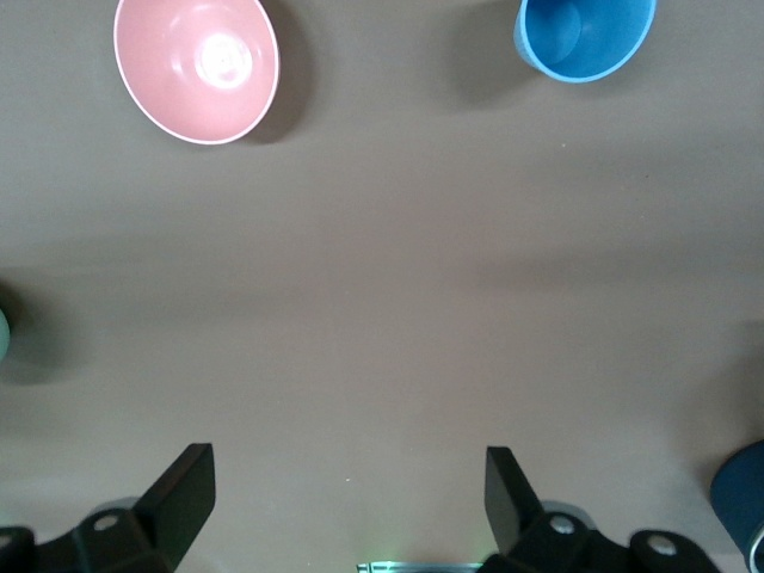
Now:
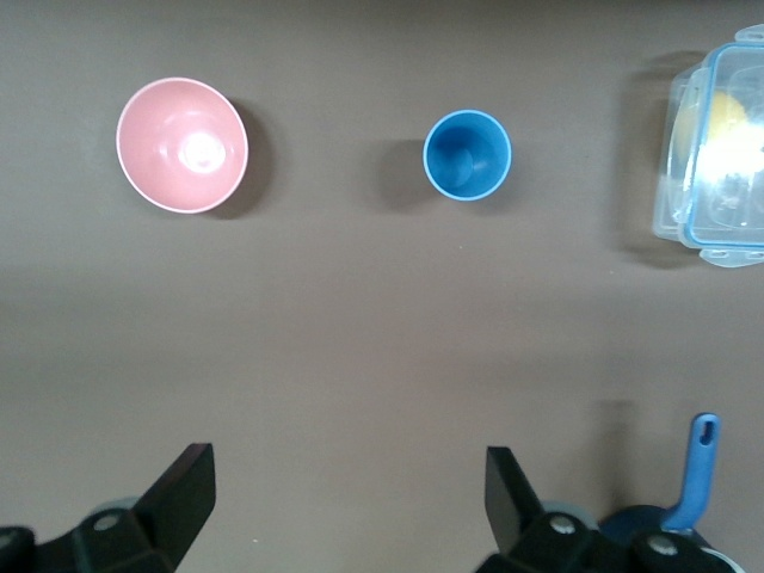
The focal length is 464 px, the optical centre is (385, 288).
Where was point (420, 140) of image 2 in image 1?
[508, 1]
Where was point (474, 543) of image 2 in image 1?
[582, 476]
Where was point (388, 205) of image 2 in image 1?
[466, 100]
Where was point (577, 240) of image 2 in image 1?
[730, 116]
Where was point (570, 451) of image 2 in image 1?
[700, 380]
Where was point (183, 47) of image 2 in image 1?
out of view
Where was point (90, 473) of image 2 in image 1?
[176, 425]
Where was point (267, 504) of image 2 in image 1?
[356, 447]
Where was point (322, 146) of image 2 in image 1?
[373, 28]
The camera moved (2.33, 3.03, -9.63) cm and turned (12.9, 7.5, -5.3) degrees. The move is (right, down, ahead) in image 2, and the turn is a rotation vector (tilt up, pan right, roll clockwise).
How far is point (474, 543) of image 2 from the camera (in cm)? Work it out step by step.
Match in image 1: (582, 476)
Lens distortion: small
Corrected for the turn = (582, 476) rotated by (-12.9, -7.5, 5.3) degrees = (510, 617)
Disparity in y = 617 − 543 = 74 px
Pixels from centre = 617 − 288 = 329 px
Depth = (focal length × move down − pixels from centre × move ahead) / disparity = (464 × 3.03 − 329 × (-9.63)) / 74 = (1405.92 − (-3168.27)) / 74 = 4574.19 / 74 = 61.8 cm
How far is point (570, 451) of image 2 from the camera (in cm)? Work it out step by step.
Match in image 1: (700, 380)
Lens distortion: small
Corrected for the turn = (700, 380) rotated by (-12.9, -7.5, 5.3) degrees = (624, 511)
Disparity in y = 511 − 451 = 60 px
Pixels from centre = 511 − 288 = 223 px
Depth = (focal length × move down − pixels from centre × move ahead) / disparity = (464 × 3.03 − 223 × (-9.63)) / 60 = (1405.92 − (-2147.49)) / 60 = 3553.41 / 60 = 59.2 cm
